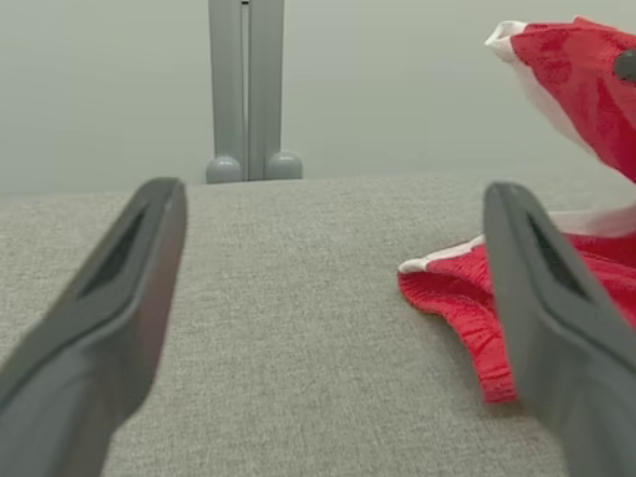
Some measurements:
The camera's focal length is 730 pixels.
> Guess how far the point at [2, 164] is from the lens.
Its depth is about 74.2 centimeters.
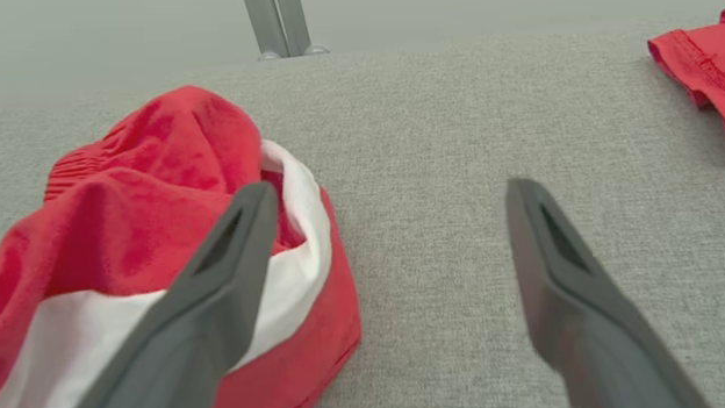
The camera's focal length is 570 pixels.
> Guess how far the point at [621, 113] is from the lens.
Its depth is about 29.7 centimeters.
